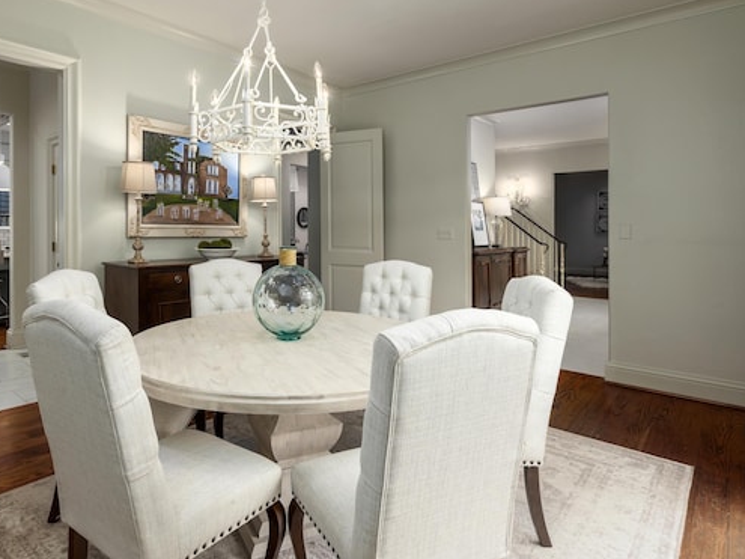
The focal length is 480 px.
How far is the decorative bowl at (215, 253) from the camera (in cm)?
377.1
